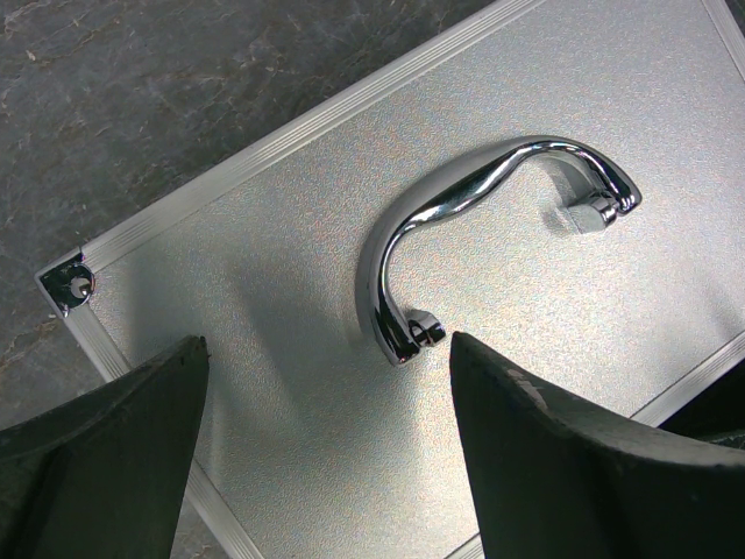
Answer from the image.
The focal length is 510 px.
- To center the gripper on the chrome handle at 409,331, go left or right?
= right
